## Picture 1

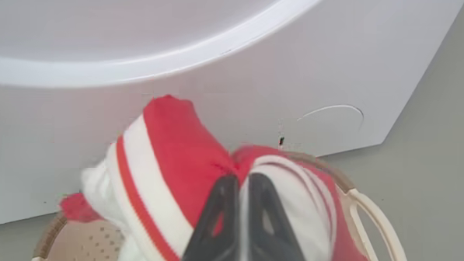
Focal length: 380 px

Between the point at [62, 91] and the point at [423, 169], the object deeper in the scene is the point at [423, 169].
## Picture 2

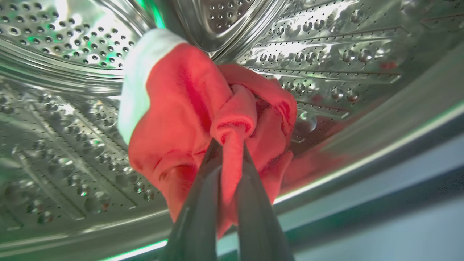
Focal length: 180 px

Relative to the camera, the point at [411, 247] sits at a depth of 0.09 m.
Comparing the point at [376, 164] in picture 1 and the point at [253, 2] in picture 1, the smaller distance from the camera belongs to the point at [253, 2] in picture 1.
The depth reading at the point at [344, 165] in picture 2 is 0.12 m.
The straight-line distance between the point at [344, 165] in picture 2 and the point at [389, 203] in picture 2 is 0.03 m.
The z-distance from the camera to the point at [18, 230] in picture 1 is 0.51 m.
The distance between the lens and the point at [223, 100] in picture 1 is 0.39 m.
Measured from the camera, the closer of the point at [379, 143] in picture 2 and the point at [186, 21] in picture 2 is the point at [379, 143] in picture 2.
